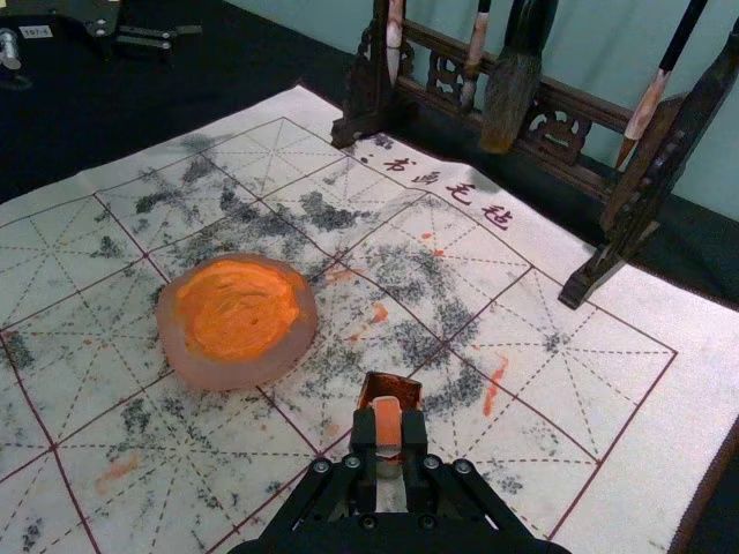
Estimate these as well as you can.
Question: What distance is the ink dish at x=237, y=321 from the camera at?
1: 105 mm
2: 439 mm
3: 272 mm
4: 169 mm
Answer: 3

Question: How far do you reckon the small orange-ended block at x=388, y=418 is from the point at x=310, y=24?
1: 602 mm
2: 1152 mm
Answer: 1

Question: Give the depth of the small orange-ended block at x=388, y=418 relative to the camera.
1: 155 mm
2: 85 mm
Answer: 1

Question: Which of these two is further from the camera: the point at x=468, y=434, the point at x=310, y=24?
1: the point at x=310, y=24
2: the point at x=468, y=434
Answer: 1

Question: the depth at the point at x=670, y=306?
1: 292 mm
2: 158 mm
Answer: 1

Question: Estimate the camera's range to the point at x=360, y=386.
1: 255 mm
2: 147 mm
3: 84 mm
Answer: 1

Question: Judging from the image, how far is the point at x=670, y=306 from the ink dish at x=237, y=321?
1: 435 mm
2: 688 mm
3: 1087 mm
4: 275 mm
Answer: 4

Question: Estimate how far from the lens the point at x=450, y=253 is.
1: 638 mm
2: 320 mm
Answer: 2

